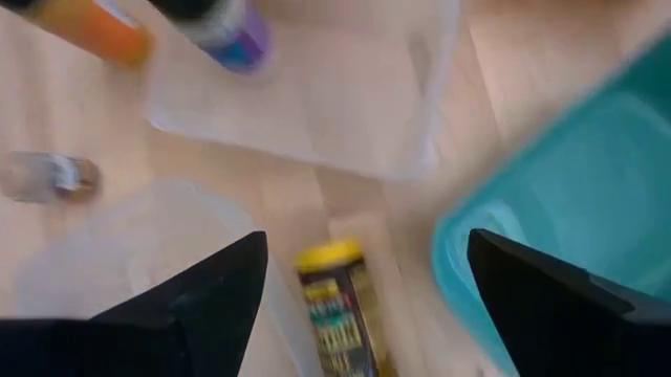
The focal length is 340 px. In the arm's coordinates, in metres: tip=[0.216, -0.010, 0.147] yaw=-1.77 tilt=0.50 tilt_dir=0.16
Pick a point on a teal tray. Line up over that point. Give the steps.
Teal tray: pixel (566, 199)
Going straight down, the gripper lands at: (386, 236)
Offset right in the image: about 0.126 m
Offset up in the image: about 0.027 m
Image right, in the arm's axes = (cos(yaw), sin(yaw)) = (cos(-1.77), sin(-1.77)) = (-0.198, -0.980)
Image up, in the arm's axes = (-sin(yaw), cos(yaw)) = (0.980, -0.198)
Move = offset right * image right + offset up * image up = 0.126 * (-0.198, -0.980) + 0.027 * (0.980, -0.198) = (0.002, -0.129) m
Goal = tip + move = (0.216, -0.010) + (0.002, -0.129) = (0.218, -0.139) m
Length of the move = sqrt(0.002^2 + (-0.129)^2) = 0.129 m
Already lined up (within 0.02 m)? 0.129 >= 0.02, so no
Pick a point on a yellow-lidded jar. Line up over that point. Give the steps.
Yellow-lidded jar: pixel (333, 305)
Going straight down, the gripper lands at: (386, 236)
Offset right in the image: about -0.032 m
Offset up in the image: about -0.043 m
Image right, in the arm's axes = (cos(yaw), sin(yaw)) = (cos(-1.77), sin(-1.77)) = (-0.198, -0.980)
Image up, in the arm's axes = (-sin(yaw), cos(yaw)) = (0.980, -0.198)
Move = offset right * image right + offset up * image up = -0.032 * (-0.198, -0.980) + (-0.043) * (0.980, -0.198) = (-0.036, 0.040) m
Goal = tip + move = (0.216, -0.010) + (-0.036, 0.040) = (0.180, 0.030) m
Length of the move = sqrt((-0.036)^2 + 0.040^2) = 0.054 m
Already lined up (within 0.02 m)? 0.054 >= 0.02, so no
